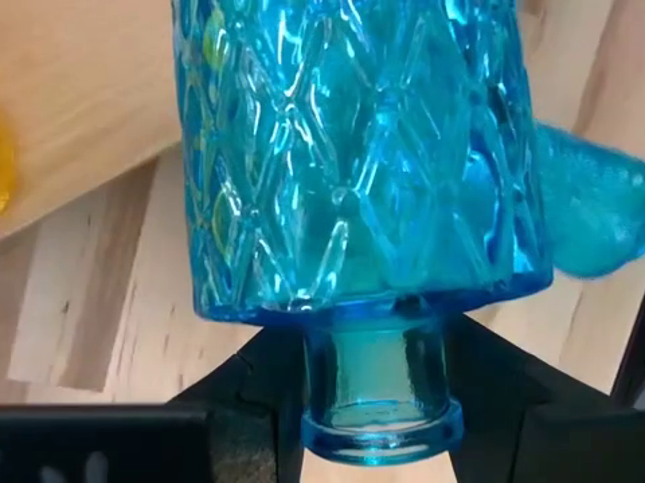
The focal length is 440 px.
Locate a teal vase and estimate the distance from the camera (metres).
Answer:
(354,154), 0.065 metres

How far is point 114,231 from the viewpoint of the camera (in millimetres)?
214

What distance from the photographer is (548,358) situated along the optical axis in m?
0.278

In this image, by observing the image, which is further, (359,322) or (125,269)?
(125,269)

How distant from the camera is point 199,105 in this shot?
75 mm

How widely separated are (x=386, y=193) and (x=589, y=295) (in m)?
0.272

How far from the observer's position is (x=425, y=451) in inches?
2.79

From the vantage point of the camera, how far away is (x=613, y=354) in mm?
288

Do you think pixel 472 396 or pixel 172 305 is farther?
pixel 172 305

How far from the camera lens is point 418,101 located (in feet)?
0.221

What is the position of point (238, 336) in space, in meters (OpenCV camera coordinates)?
(-0.045, 0.051, 0.234)

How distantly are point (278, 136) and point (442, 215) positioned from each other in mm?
28

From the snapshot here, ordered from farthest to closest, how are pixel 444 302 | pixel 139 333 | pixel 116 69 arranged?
pixel 139 333 → pixel 116 69 → pixel 444 302

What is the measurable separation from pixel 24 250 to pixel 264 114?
19.3 centimetres

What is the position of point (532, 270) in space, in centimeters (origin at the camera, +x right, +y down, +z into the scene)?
(3.6, 0.5, 7.3)

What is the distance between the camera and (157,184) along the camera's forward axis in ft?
0.706

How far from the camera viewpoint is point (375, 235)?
0.212ft

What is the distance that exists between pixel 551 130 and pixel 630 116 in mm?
98
